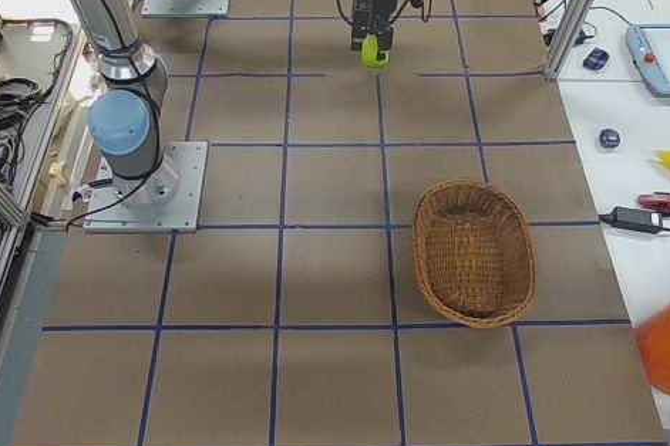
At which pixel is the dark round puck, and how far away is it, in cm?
(608, 138), 138.7 cm
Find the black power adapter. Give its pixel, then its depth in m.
(622, 218), 1.257 m
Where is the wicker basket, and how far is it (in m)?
(474, 245), 1.136 m
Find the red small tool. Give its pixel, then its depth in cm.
(660, 202), 127.4 cm
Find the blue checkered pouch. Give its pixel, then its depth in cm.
(598, 58), 152.2 cm
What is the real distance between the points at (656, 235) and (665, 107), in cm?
44.0
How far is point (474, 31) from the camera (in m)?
1.506
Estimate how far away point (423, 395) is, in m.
0.995
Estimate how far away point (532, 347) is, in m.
1.036
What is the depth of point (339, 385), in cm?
100.4
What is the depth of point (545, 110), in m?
1.347
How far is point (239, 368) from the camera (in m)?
1.022
